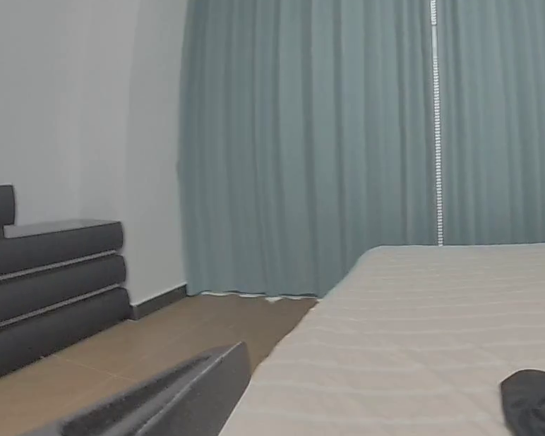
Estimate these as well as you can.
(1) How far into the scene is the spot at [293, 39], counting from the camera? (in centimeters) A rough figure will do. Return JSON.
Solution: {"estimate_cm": 212}
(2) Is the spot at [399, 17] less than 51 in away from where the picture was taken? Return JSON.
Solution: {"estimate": false}
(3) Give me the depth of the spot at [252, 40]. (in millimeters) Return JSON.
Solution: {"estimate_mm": 2232}
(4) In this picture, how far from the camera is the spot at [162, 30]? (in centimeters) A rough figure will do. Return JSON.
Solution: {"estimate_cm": 221}
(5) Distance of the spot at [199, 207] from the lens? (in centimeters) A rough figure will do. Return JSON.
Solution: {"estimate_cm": 249}
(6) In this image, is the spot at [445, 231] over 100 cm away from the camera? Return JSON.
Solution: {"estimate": true}
